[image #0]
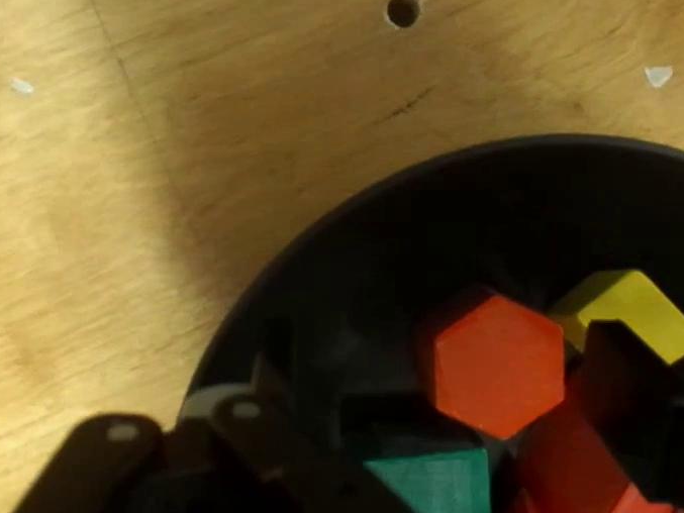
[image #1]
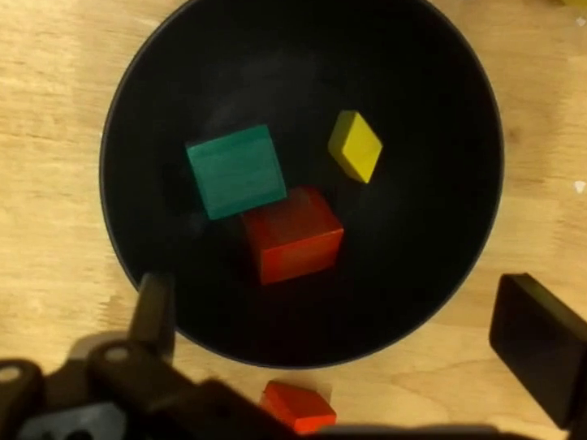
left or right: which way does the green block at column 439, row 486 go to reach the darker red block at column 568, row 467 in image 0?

right

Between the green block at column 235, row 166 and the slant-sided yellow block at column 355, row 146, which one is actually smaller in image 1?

the slant-sided yellow block

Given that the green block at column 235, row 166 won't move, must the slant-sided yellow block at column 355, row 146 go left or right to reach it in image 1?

left

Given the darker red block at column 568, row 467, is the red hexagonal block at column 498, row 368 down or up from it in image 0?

up

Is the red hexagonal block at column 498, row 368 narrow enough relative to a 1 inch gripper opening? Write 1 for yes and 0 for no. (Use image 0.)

0

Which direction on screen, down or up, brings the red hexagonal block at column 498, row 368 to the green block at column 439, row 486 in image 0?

down

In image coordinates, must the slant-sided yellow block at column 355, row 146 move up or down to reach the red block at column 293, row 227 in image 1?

down

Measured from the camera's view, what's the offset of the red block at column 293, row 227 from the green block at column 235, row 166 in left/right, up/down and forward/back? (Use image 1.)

1 inch right; 1 inch down; 1 inch forward

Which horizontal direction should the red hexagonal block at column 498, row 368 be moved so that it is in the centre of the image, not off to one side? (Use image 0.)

left

